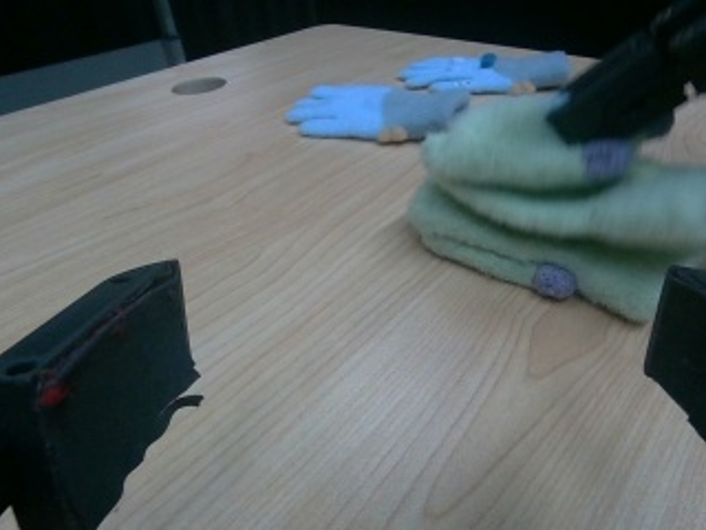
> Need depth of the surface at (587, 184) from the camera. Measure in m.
It's about 0.169 metres away.
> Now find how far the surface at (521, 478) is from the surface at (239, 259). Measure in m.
They're about 0.148 metres apart.
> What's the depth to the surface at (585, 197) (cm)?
17.1 centimetres.
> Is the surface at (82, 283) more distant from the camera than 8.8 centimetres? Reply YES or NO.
YES.
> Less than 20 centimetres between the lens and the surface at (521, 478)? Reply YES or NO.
YES.
